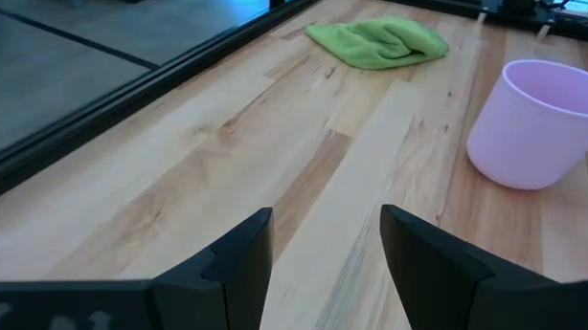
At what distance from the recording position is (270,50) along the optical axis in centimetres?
46.7

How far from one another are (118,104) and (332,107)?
23.5 centimetres

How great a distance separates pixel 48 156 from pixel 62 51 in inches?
99.16

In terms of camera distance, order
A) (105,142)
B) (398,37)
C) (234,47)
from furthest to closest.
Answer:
1. (234,47)
2. (398,37)
3. (105,142)

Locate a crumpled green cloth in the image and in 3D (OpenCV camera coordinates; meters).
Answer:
[379,40], at (0.118, -0.172, 0.426)

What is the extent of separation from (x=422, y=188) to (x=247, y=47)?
1.091 ft

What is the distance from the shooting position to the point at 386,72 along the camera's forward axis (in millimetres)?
433

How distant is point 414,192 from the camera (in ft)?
0.906

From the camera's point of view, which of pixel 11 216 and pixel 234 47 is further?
pixel 234 47

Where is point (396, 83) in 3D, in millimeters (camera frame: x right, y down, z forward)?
(137, -108, 410)

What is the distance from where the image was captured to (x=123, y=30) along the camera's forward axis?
2.492 m

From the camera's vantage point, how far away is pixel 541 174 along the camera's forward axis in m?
0.258

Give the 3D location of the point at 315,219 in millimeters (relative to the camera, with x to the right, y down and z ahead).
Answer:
(18, 44, 252)

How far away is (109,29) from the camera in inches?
98.16

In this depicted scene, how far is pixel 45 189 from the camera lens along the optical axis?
261 millimetres

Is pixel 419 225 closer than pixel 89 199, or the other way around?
pixel 419 225

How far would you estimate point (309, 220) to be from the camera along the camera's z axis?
251 millimetres

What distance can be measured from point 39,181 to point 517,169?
1.351ft
